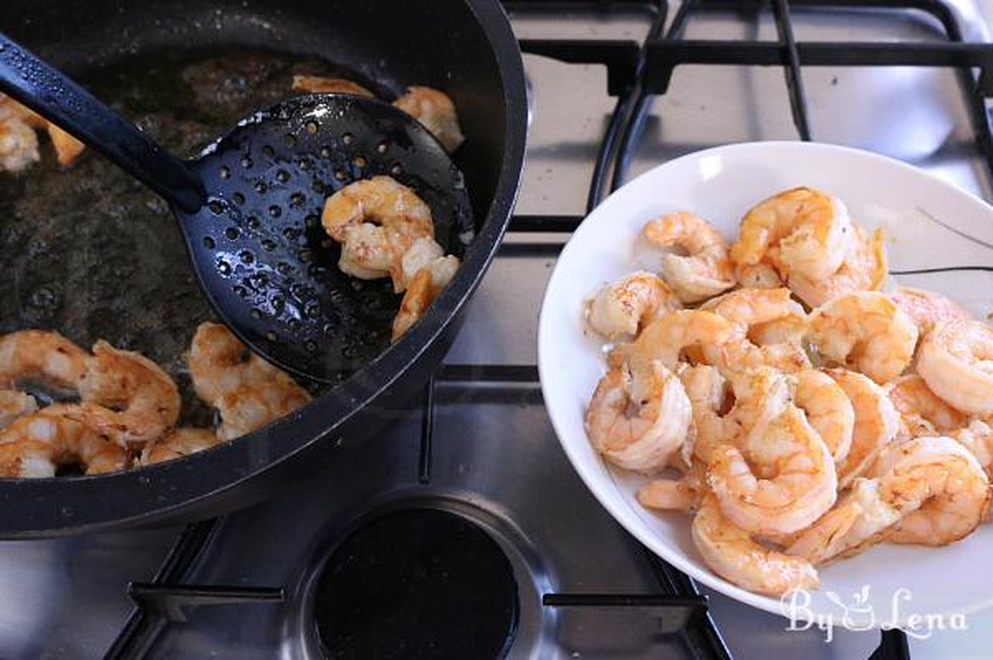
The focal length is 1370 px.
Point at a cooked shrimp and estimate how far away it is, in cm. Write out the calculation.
Pixel: (775, 477)
Opposite edges: (720, 506), (826, 449)
Span in the image = √((826 − 720)² + (506 − 449)²) = 120 px
True span ≈ 4.5 cm
Depth = focal length × true span / span in the image = 1370 × 4.5 / 120 = 51.4 cm
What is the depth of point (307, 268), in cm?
61.7
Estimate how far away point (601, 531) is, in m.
0.594
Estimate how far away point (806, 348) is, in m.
0.580
